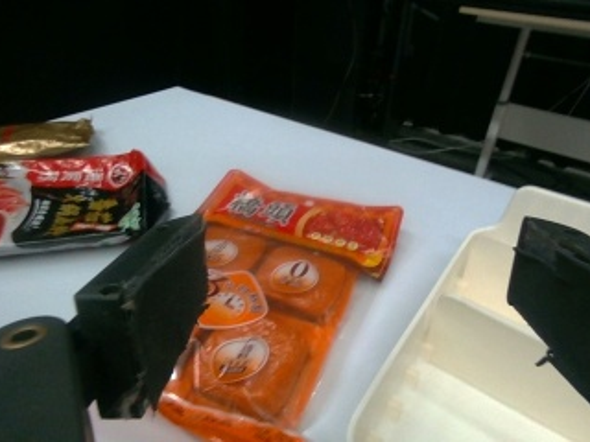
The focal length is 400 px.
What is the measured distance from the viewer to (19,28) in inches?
42.78

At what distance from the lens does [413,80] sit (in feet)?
7.03

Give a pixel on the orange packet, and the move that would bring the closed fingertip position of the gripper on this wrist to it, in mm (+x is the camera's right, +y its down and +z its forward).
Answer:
[297,249], offset (-13, 15, 220)

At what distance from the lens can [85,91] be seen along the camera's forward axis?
1287mm

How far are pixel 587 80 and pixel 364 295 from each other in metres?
1.75

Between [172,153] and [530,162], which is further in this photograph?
[530,162]

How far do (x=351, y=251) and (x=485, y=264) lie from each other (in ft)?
0.35

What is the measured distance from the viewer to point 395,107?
180.7 centimetres

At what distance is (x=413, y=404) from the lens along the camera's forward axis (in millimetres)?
233

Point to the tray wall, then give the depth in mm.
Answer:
(482, 267), 294 mm

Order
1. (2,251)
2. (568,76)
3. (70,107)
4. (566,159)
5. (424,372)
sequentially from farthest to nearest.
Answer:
(566,159), (568,76), (70,107), (2,251), (424,372)

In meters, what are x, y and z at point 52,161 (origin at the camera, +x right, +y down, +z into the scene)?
(-0.247, -0.061, 0.420)

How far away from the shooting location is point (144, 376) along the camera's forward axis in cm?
7.1

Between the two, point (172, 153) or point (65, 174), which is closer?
point (65, 174)

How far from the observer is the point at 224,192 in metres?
0.40

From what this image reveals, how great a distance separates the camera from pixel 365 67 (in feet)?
5.52

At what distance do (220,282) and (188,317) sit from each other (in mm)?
202

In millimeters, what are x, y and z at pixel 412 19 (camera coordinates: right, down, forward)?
(430, -741, 1441)

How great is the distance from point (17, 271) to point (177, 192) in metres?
0.16
